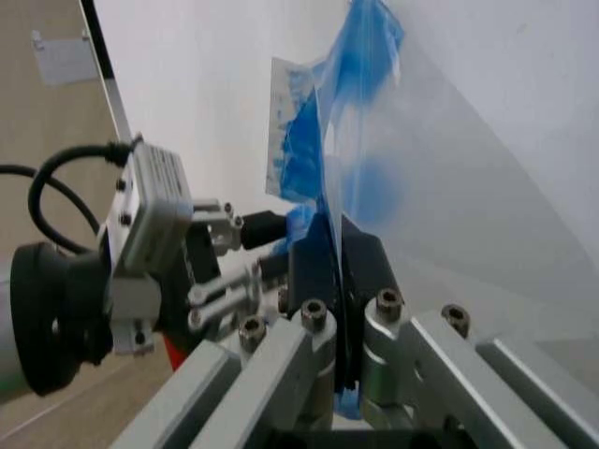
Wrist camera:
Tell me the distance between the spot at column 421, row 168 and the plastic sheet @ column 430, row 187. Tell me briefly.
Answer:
Just about 1.7cm.
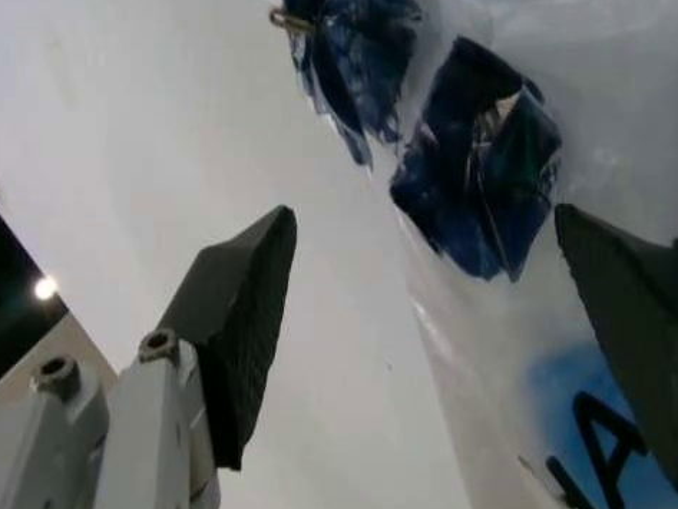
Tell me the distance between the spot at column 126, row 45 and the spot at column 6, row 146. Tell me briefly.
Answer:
Just about 48.8cm.
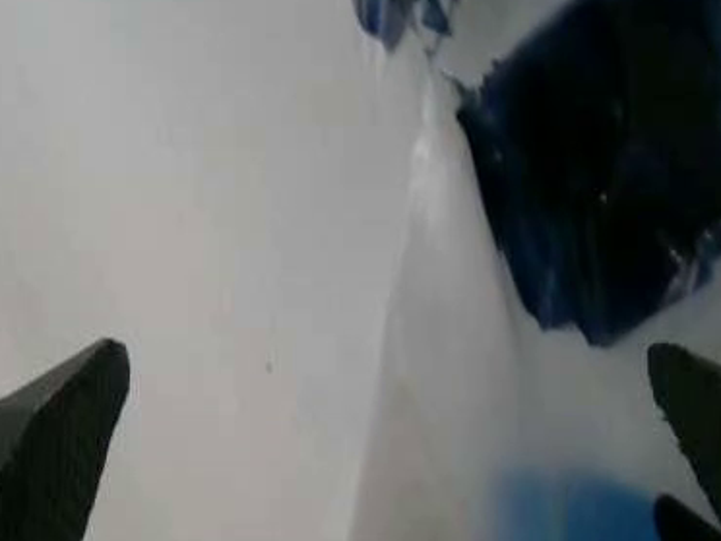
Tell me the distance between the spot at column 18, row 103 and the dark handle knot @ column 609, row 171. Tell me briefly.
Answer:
Just about 24.5cm.
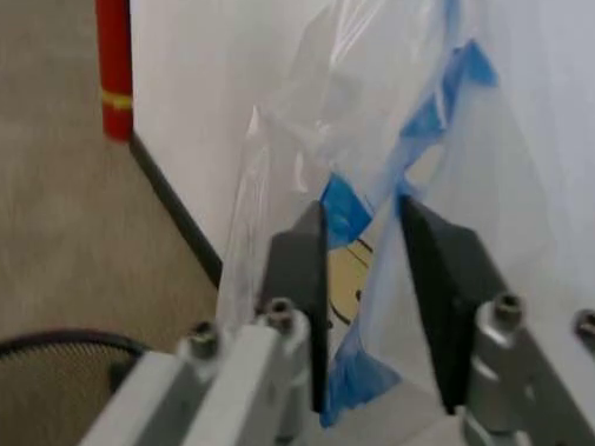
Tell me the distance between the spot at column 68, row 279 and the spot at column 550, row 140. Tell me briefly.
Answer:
Just about 76.3cm.
